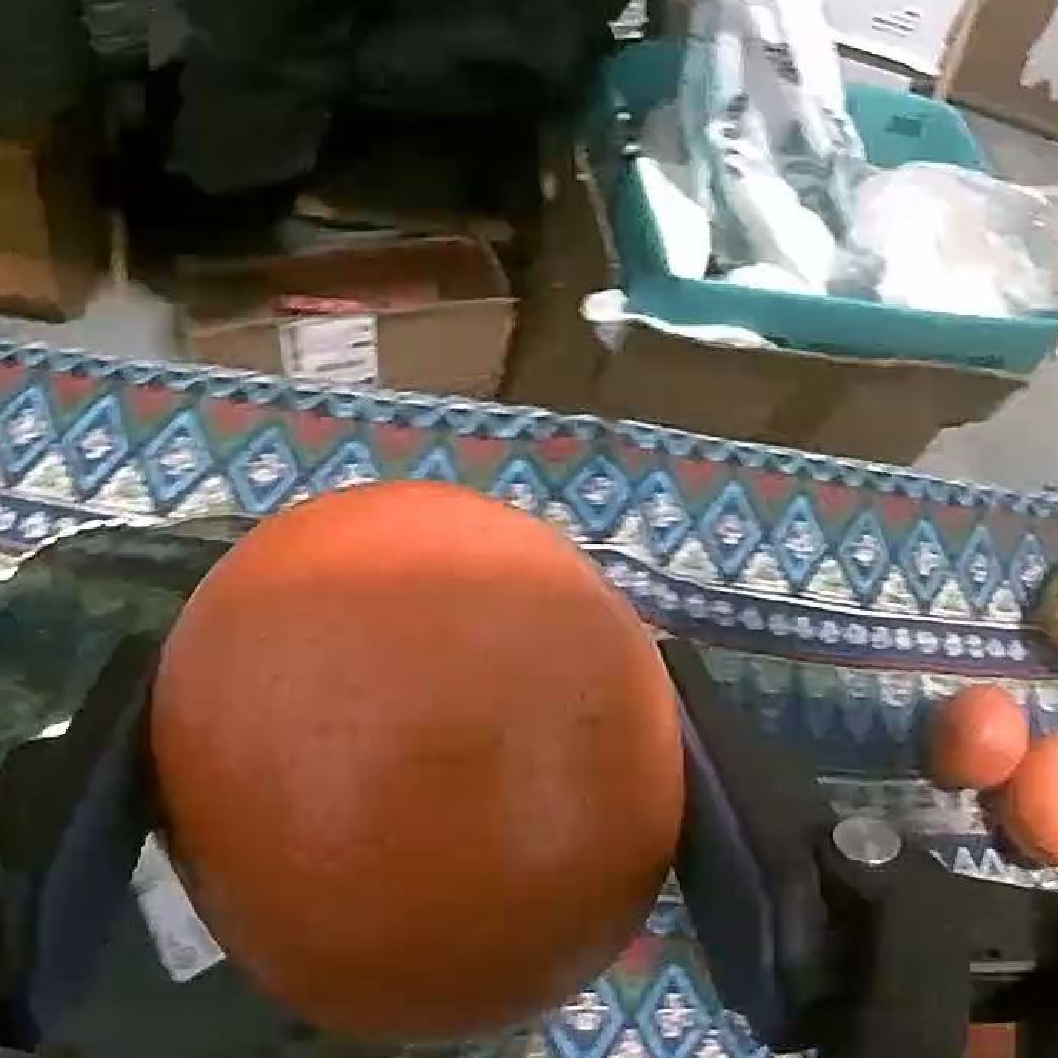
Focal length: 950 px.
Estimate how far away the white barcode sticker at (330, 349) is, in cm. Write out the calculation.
Physical size ≈ 7.6 cm
Endpoints: (282, 349), (375, 349)
Apparent size = 375 - 282 = 93 px
Distance = focal length * physical size / apparent size = 950 * 7.6 / 93 = 77.6 cm
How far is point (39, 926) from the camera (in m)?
0.066
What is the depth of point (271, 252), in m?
0.841
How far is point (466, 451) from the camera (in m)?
0.404
